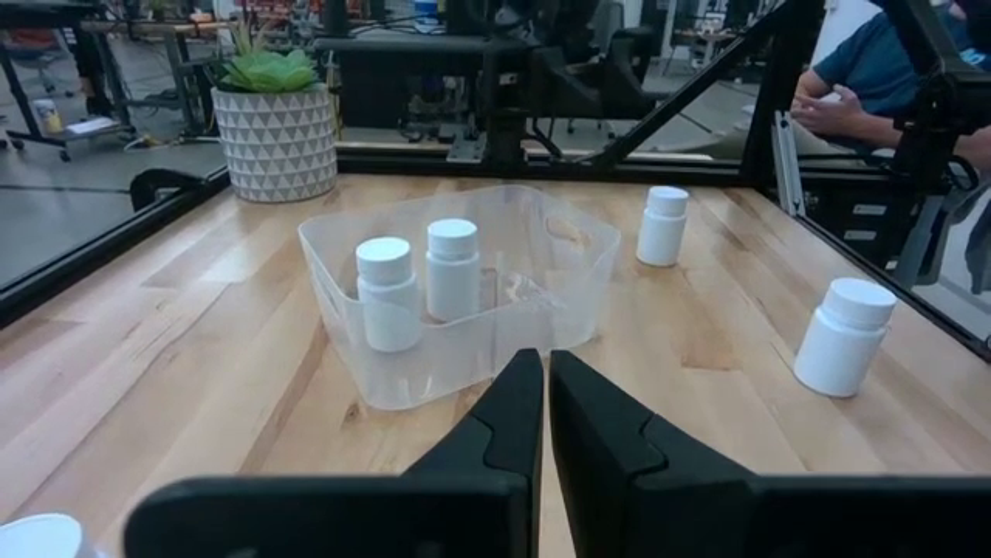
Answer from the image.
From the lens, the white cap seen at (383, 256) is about 31.6 cm away.
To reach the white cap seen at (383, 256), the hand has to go left.
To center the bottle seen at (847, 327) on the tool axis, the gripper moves 20.8 cm to the right and 7.7 cm down.
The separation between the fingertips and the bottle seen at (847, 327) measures 29.2 cm.
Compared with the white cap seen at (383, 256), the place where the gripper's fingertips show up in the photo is lower.
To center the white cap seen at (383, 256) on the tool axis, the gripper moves 8.4 cm to the left and 3.6 cm down.
